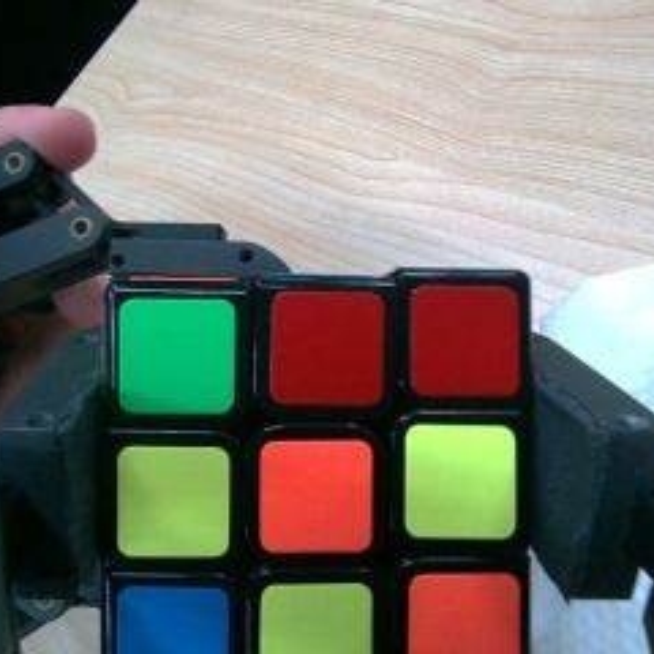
gripper aperture needed for the cube at [317, 461]? Tell me briefly. Something like 16 millimetres.
Compute the depth of the cube at [317, 461] in camera coordinates. Tell me briefly. Roughly 82 millimetres from the viewpoint.
